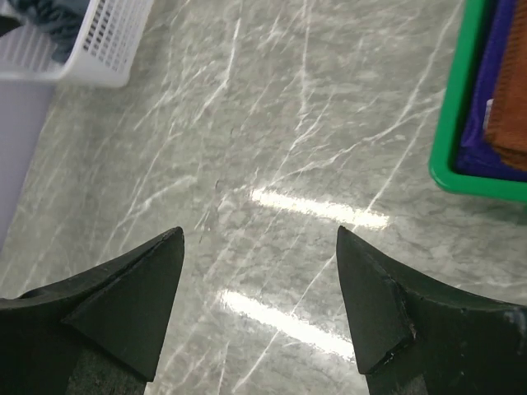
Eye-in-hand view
What's the forward offset of the green tray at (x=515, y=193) from the fingertips along the tool axis, in inches?
Answer:
~1.7 in
Check whether the end effector's approach axis comes within 2 in of the purple towel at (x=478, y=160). True or false?
Answer:
false
Is the green tray to the gripper's left or to its right?
Answer:
right
What left-right shift would put the TCP in line with the cloth at (x=506, y=135), in inches?
Answer:
5.7 in right
In the direction the fingers point, how far is the cloth at (x=506, y=135) ahead of the jaws, in inches?
Answer:
~2.8 in
